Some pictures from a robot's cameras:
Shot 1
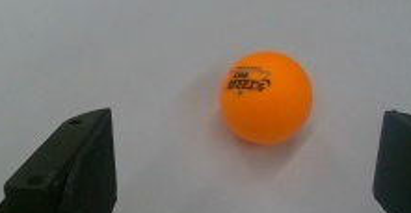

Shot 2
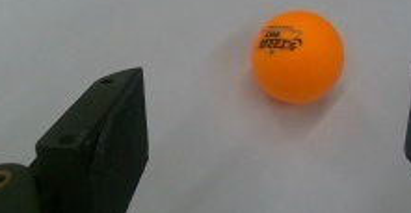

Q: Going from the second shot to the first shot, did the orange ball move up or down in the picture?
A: down
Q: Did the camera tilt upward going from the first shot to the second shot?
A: no
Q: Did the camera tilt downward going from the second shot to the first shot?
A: no
